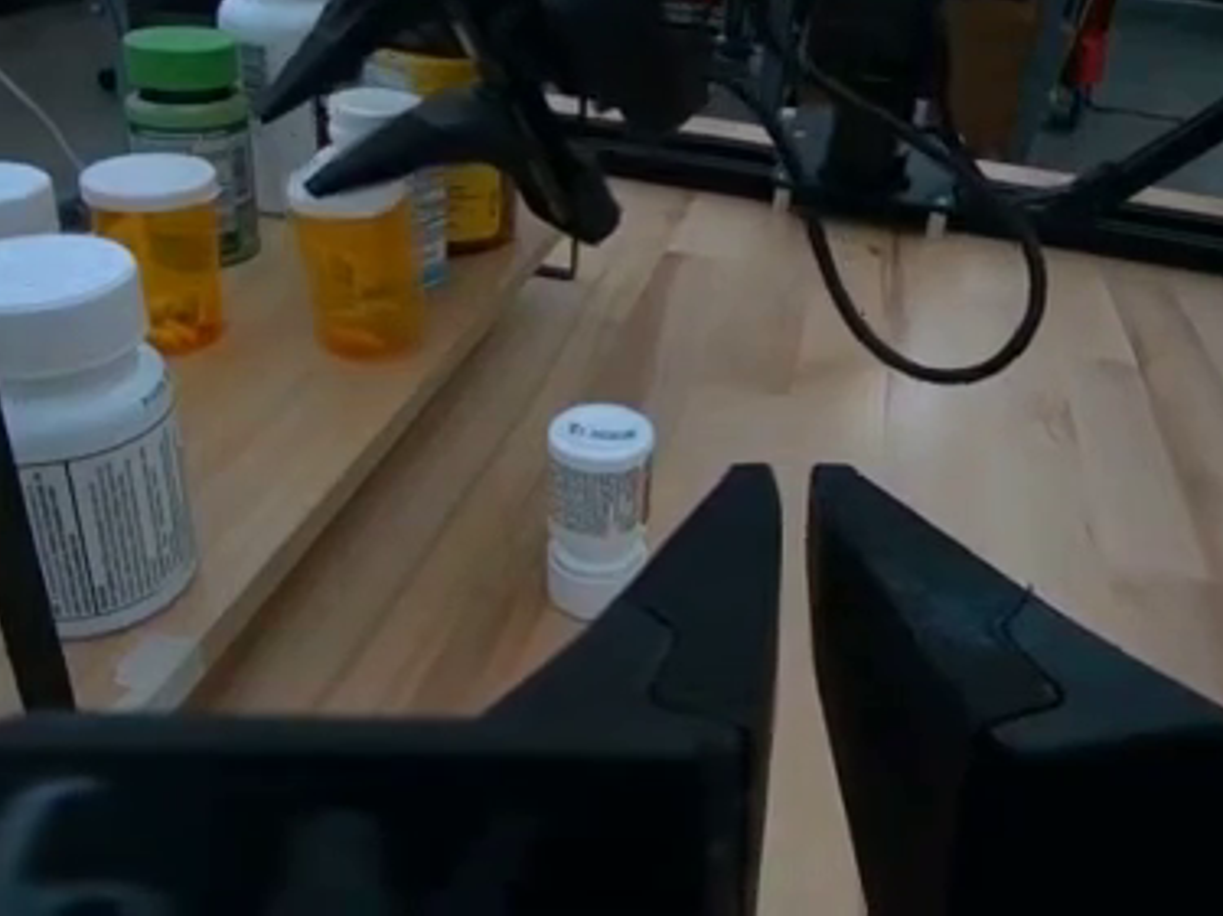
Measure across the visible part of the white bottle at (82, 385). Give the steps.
Real size ≈ 10.1 cm
Endpoints: (45, 235), (141, 618)
Size in pixels = sqrt((141 - 45)^2 + (618 - 235)^2) = 395 px
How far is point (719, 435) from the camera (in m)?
0.474
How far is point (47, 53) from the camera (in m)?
3.546
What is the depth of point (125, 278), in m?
0.252
